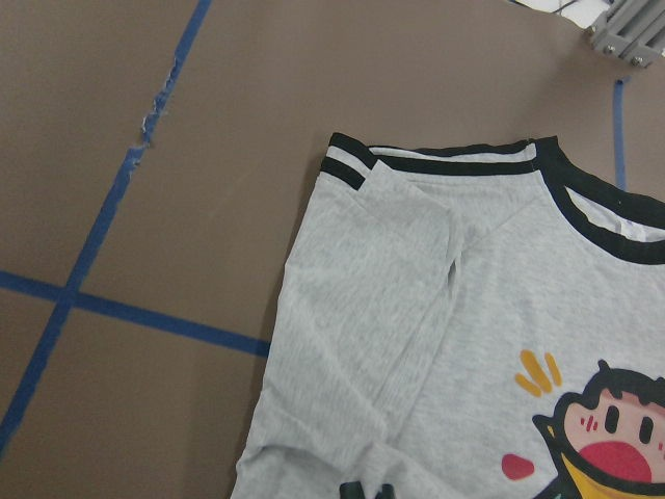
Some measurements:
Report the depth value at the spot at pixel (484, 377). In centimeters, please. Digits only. 34.0
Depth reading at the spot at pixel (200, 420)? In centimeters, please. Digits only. 29.2
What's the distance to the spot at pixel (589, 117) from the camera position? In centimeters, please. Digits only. 46.0
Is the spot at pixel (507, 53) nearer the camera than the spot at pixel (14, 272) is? No
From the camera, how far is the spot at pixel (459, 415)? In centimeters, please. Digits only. 32.6
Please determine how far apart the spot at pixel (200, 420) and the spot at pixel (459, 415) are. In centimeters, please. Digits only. 17.0
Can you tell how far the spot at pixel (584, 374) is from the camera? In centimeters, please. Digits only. 35.6
